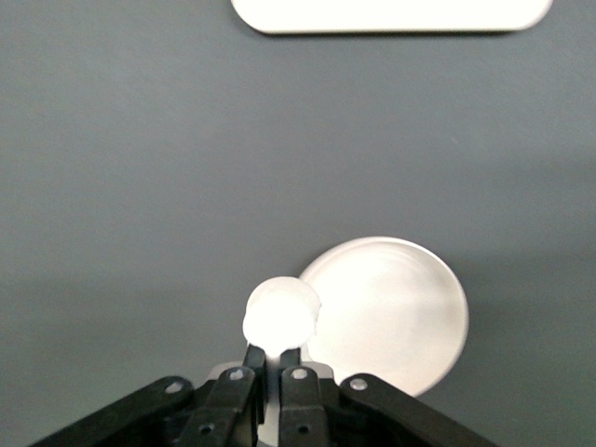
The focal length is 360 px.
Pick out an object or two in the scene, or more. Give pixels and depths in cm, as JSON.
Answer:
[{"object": "bun", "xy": [281, 314], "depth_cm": 14.1}, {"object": "round cream plate", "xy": [391, 316], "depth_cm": 40.4}]

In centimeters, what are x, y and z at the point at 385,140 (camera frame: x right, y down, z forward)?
(8.7, -9.0, 37.3)

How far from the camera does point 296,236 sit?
1.289 ft

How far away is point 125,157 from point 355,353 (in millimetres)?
330

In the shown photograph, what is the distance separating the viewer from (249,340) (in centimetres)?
14.3

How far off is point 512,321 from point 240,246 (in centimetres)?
32.1

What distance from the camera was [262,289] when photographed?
0.150 m

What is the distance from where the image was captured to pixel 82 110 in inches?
14.43

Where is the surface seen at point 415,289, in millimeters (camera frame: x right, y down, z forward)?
(126, 68, 396)

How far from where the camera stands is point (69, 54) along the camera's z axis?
0.356 m

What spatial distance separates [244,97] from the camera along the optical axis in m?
0.365

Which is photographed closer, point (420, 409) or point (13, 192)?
point (420, 409)

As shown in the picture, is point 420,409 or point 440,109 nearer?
point 420,409

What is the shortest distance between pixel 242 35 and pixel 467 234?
0.311 metres

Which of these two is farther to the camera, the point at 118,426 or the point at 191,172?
the point at 191,172

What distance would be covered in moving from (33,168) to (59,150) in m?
0.034

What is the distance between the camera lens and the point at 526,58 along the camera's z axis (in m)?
0.357

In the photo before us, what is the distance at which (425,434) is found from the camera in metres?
0.089
